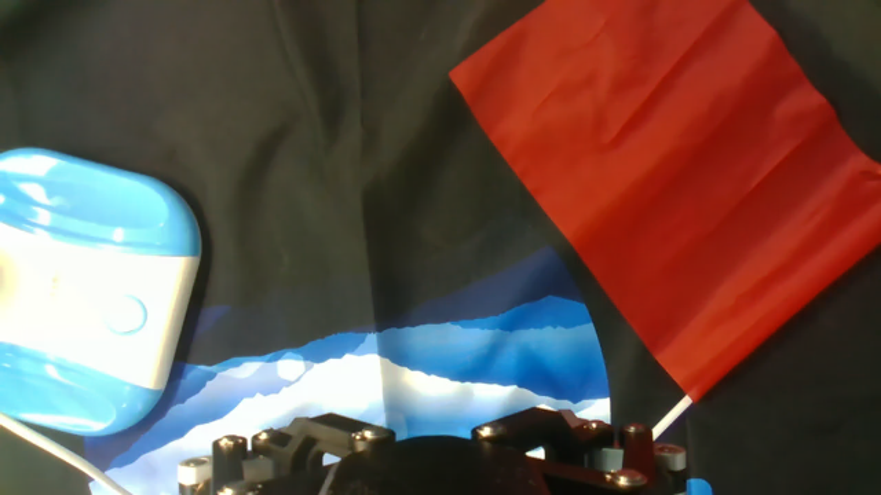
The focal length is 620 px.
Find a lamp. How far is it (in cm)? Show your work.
Location: (83, 297)
Endpoints: (100, 165), (100, 433)
Size in the image = 433 - 165 = 268 px
Real size ≈ 17.2 cm
Distance from the camera = focal length × real size / size in the image = 620 × 17.2 / 268 = 39.8 cm
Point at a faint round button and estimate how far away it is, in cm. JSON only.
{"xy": [124, 315], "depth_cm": 38.9}
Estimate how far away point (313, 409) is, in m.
0.417
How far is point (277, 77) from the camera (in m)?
0.420
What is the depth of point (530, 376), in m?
0.423
